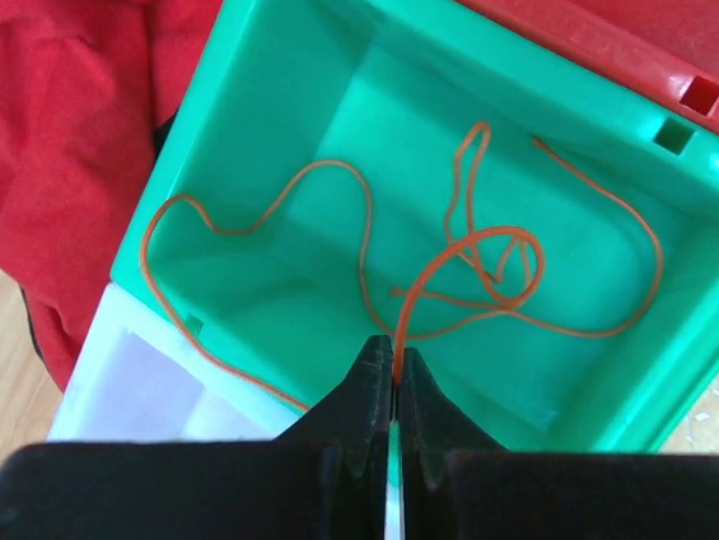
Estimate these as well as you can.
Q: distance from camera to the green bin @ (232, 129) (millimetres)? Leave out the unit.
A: 176
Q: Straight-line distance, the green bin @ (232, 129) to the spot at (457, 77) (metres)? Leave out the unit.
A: 0.073
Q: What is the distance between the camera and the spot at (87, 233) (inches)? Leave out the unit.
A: 9.3
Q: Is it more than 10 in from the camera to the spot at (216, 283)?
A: no
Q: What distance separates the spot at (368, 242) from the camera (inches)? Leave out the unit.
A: 9.0
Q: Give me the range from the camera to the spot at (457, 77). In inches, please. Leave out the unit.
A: 6.8
